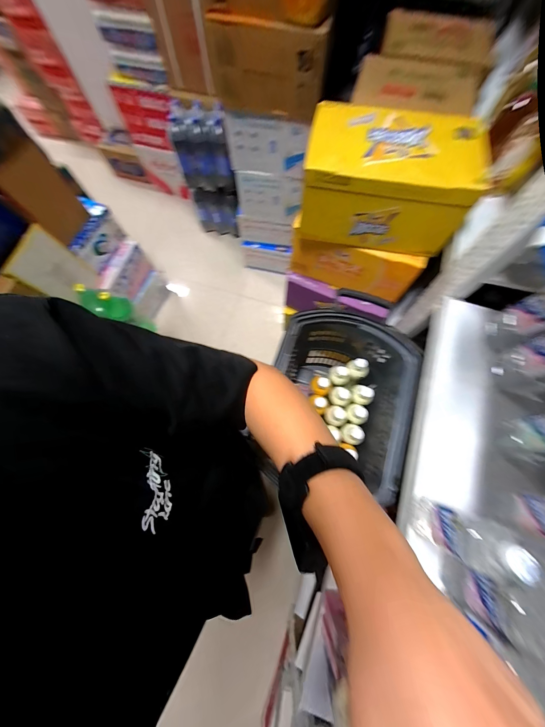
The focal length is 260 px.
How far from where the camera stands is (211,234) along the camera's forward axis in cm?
175.9

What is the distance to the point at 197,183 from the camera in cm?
140.0

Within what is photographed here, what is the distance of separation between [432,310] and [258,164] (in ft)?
3.043

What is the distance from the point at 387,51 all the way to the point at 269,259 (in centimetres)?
95.5

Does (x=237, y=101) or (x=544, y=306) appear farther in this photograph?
(x=237, y=101)

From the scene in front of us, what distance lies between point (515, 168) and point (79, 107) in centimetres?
228.2

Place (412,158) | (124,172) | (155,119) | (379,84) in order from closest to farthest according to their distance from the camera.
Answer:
(412,158) → (379,84) → (155,119) → (124,172)

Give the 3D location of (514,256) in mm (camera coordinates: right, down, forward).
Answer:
(437, -194, 466)

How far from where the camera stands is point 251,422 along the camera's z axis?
264 mm

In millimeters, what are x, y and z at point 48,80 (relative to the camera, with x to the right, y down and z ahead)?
(-1256, -1586, 1445)

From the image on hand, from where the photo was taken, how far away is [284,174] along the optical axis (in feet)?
3.602

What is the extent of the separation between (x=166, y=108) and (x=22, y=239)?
913mm

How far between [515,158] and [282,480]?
93.2 cm

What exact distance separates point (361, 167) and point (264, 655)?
215.5 centimetres

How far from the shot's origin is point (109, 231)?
1.186 m

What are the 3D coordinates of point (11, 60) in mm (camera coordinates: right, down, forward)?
(-1450, -1686, 1433)

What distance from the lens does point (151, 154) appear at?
5.144 feet

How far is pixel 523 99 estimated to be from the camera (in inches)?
24.15

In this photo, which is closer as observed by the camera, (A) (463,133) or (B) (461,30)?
(A) (463,133)

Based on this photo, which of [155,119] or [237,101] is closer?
[237,101]

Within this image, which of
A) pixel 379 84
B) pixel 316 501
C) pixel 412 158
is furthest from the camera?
pixel 379 84

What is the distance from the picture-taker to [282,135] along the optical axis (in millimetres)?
938

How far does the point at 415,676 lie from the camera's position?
11.8 cm
